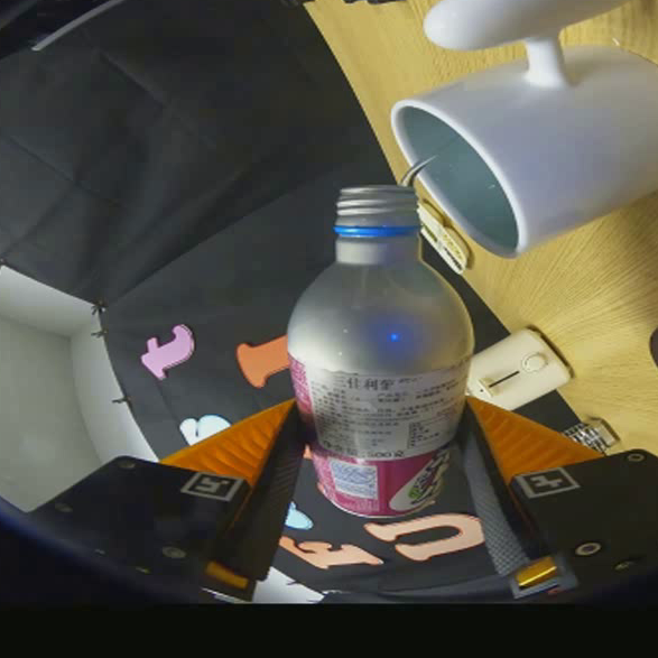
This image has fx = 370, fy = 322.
Operator: Down or up in the picture: which way must the white mug at (562,133) go to end up at the bottle at (382,330)? Format: JSON
Robot: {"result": "down"}
Operator: In the wrist camera image, does the white mug at (562,133) need to be moved right or left to be at the bottle at (382,330)? Format: JSON
Robot: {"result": "left"}
Operator: I'm curious, is the bottle at (382,330) wider than 3.9 cm? Format: JSON
Robot: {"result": true}
